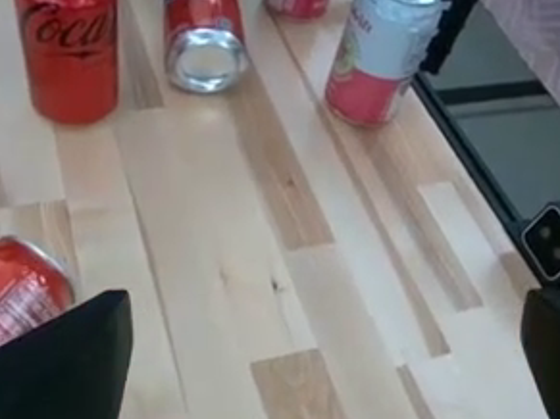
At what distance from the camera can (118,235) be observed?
418mm

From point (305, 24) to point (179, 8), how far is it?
0.585 feet

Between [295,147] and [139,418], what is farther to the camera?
[295,147]

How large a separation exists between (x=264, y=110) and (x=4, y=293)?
0.290 meters

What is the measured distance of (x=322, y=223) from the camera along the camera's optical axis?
1.517ft

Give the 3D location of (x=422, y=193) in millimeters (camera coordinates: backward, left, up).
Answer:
(-507, -115, 13)

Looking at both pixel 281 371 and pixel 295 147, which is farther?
pixel 295 147

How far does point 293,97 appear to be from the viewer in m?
0.556

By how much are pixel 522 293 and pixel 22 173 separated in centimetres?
37.1

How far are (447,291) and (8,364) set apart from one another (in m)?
0.402

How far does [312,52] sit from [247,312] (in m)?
0.306

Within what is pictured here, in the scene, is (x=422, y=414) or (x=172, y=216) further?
(x=172, y=216)

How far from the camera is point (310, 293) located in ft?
1.376

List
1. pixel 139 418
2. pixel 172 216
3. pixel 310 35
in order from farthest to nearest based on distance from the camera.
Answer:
pixel 310 35, pixel 172 216, pixel 139 418

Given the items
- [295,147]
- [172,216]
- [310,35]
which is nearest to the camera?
[172,216]

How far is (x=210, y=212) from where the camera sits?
1.471 ft

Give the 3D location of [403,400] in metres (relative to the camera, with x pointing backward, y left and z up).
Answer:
(-0.382, -0.075, -0.117)

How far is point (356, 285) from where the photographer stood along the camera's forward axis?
0.432 m

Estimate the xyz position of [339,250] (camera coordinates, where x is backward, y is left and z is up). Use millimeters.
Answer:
(-449, -42, -30)

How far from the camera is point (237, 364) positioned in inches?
14.74

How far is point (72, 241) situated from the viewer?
407 millimetres

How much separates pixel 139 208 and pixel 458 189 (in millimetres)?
261

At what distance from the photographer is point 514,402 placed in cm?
39.7
